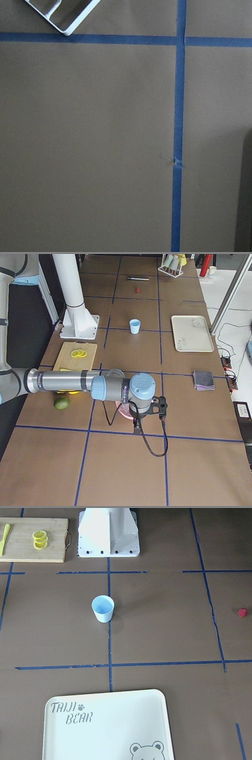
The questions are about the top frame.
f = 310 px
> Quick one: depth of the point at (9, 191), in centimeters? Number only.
33.2
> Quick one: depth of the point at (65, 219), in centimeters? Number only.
33.2
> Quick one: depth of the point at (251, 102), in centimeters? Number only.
31.5
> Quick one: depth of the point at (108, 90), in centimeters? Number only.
32.0
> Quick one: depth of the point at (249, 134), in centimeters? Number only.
31.8
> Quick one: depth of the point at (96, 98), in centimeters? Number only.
32.1
